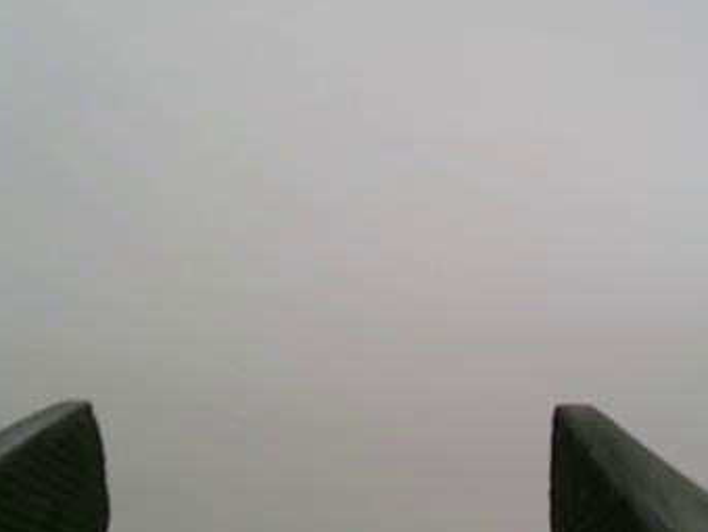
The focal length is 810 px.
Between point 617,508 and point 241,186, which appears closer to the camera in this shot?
point 617,508

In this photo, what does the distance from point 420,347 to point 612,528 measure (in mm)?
391

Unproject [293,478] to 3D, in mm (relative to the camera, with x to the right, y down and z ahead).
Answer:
(-34, 123, 480)

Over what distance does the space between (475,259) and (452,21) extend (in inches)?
5.75

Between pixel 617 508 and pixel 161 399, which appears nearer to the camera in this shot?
pixel 617 508

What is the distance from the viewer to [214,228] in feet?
1.592

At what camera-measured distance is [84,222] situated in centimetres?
48.8

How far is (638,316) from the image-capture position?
1.562ft

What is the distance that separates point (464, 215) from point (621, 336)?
4.66 inches

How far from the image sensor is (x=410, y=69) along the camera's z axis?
48.4 centimetres

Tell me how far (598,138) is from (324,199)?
17.0 cm

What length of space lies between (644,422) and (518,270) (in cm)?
11.7

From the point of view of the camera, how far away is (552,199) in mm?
479

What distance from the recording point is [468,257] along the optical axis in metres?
0.480

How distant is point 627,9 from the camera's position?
0.481m

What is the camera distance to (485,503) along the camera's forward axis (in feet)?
1.559

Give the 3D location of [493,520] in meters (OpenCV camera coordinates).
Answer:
(0.082, 0.148, 0.475)

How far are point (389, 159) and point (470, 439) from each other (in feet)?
0.564

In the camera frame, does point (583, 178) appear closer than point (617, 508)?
No

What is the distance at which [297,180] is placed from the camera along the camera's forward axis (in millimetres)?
484

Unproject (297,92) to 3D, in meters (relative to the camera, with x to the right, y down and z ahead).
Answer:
(-0.033, -0.105, 0.486)
